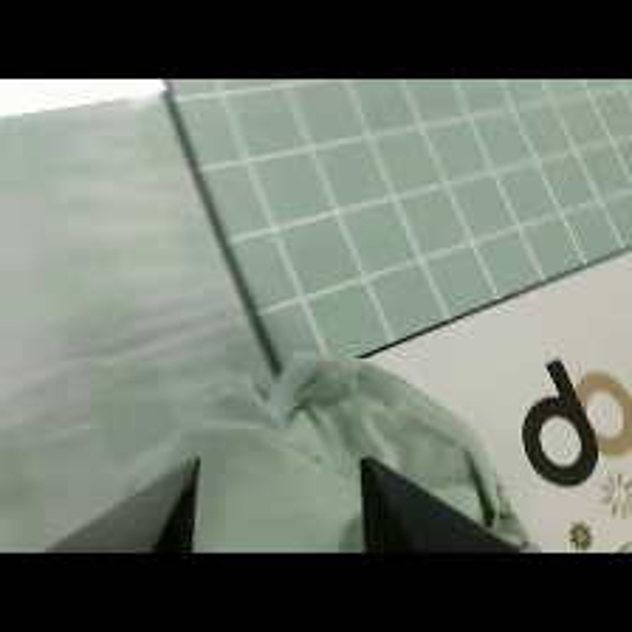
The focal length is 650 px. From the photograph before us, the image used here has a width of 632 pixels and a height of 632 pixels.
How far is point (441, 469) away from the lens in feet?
1.395

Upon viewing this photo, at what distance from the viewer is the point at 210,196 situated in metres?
0.417

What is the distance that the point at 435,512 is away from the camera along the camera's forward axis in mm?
152

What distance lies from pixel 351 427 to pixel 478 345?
0.130 meters

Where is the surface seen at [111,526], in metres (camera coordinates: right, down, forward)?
(-0.036, 0.038, 0.142)

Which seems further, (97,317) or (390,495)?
(97,317)

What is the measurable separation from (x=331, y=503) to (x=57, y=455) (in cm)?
15.9

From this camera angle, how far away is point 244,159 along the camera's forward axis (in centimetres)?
43.6

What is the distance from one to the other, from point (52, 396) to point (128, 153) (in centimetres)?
15.9

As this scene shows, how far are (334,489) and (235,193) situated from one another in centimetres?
20.1

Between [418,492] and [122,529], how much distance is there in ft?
0.246

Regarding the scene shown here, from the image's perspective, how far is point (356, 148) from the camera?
0.477 meters

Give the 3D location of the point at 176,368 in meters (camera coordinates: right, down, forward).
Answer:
(-0.057, 0.010, 0.379)

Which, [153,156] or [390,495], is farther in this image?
[153,156]

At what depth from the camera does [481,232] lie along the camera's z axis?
1.647 ft

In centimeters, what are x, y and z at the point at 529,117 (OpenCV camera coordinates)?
(22.0, -20.3, 56.1)

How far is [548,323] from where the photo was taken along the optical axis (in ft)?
1.655

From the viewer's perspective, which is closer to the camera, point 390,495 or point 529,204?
point 390,495

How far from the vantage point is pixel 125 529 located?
14.0 centimetres

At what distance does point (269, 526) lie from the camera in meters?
0.372

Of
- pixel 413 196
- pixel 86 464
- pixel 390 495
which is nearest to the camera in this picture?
pixel 390 495

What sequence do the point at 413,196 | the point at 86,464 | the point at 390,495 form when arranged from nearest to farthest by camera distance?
the point at 390,495 → the point at 86,464 → the point at 413,196

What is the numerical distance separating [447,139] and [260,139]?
0.538 ft
